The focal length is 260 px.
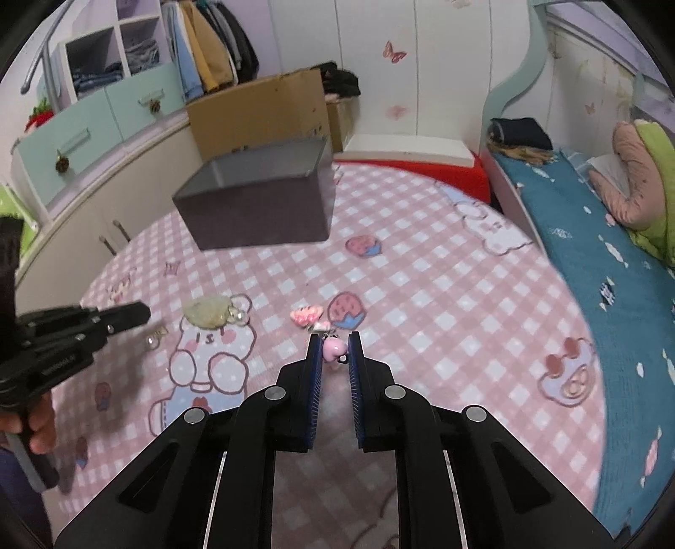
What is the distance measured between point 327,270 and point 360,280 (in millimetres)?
29

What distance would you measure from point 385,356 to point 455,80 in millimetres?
1498

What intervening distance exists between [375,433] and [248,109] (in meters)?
0.92

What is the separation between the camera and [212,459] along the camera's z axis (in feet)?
0.19

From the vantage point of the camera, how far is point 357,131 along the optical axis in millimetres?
1354

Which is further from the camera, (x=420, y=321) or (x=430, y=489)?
(x=420, y=321)

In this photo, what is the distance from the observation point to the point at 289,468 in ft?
0.38

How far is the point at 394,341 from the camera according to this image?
162mm

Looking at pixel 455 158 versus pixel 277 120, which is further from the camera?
pixel 455 158

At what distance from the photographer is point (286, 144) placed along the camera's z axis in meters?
0.25

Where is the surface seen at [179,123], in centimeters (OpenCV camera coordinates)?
(-60.2, -61.8, 75.6)

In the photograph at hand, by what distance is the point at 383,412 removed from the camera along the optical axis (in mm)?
73

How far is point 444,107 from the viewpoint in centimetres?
110.3

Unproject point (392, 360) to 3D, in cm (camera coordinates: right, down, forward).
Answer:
(3.7, 4.9, 15.3)

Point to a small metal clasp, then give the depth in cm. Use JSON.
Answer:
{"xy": [154, 338], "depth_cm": 18.6}

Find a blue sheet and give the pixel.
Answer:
(591, 237)

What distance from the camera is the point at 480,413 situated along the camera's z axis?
63mm

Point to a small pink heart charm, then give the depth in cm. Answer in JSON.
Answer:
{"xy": [333, 351], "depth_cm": 12.6}

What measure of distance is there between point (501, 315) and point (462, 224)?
10.6 centimetres

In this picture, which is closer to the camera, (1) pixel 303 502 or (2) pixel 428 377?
(1) pixel 303 502
